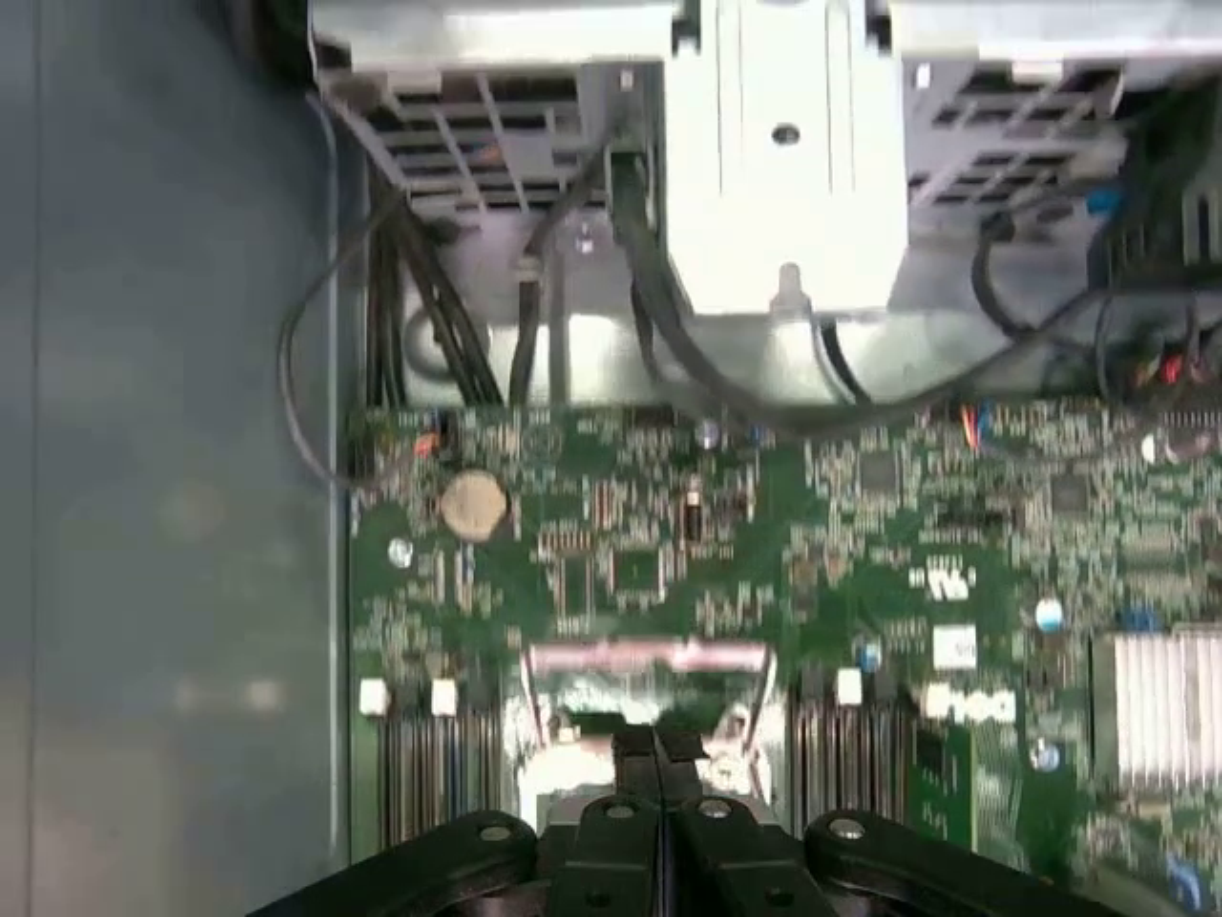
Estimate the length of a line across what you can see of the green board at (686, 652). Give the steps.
Real span ≈ 22.7 cm
Endpoints: (352, 652), (1098, 652)
Span in the image = 1098 − 352 = 746 px
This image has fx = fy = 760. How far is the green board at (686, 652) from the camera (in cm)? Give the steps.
Depth = focal length × real span ÷ span in the image = 760 × 22.7 ÷ 746 = 23.1 cm
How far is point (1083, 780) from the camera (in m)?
0.226
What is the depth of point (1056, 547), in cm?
22.9
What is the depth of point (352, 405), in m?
0.239
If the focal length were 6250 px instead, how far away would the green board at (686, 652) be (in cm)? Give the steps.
Depth = focal length × real span ÷ span in the image = 6250 × 22.7 ÷ 746 = 190.2 cm
